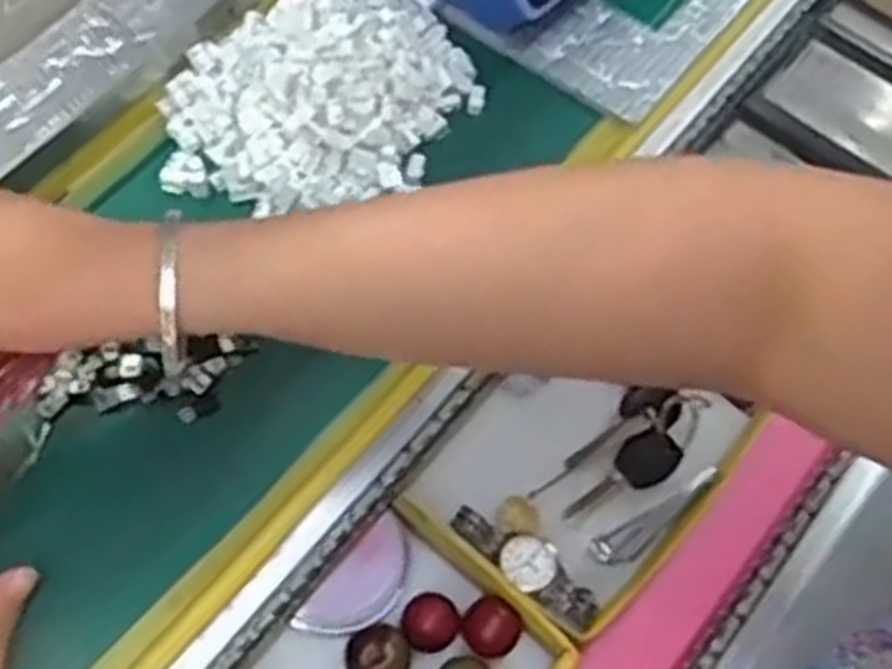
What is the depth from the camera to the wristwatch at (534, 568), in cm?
52.8
